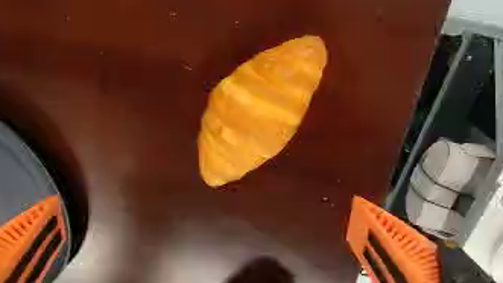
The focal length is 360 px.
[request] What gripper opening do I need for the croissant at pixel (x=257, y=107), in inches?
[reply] 2.5
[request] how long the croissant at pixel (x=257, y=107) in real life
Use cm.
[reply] 12.1
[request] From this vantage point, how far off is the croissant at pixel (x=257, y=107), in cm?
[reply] 25.3
